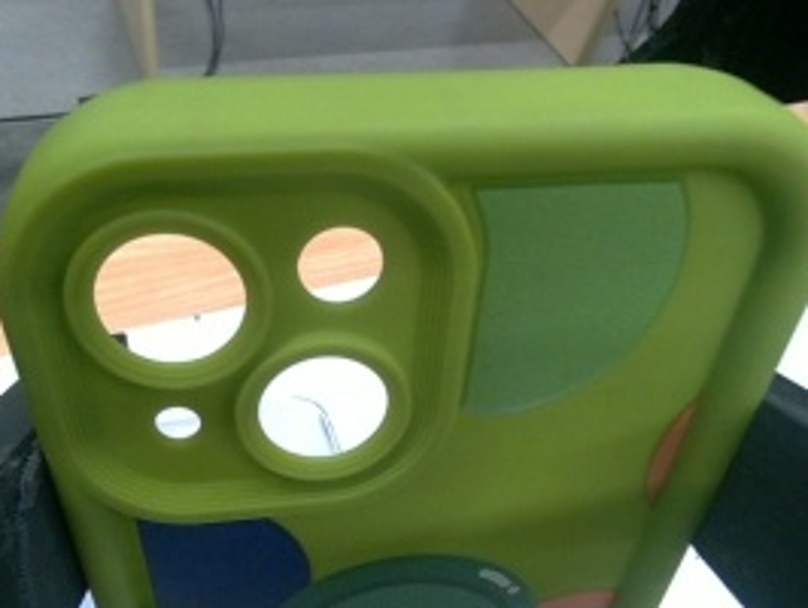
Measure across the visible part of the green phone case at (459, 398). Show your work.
Actual size ≈ 7.7 cm
Edges: (28, 398), (760, 398)
Size in pixels = 760 - 28 = 732 px
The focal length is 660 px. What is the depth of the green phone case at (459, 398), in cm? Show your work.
Depth = focal length * actual size / size in pixels = 660 * 7.7 / 732 = 6.9 cm
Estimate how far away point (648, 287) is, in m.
0.064
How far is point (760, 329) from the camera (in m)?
0.066
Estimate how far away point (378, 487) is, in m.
0.072
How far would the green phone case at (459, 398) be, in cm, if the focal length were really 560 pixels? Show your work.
Depth = focal length * actual size / size in pixels = 560 * 7.7 / 732 = 5.9 cm
